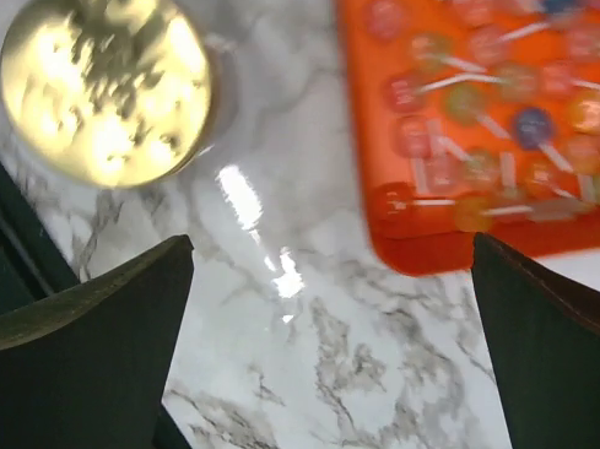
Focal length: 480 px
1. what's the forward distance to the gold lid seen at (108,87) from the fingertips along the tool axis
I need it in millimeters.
71 millimetres or so.
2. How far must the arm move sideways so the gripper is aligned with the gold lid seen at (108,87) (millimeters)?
For the gold lid seen at (108,87): 90 millimetres left.
